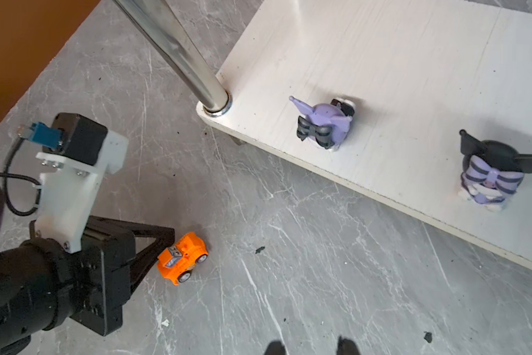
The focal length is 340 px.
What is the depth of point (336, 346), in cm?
29.3
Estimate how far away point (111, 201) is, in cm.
40.2
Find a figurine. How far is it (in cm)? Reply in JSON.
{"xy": [495, 167], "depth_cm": 20.7}
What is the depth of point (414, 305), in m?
0.292
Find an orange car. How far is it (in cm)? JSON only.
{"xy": [180, 256], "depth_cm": 33.2}
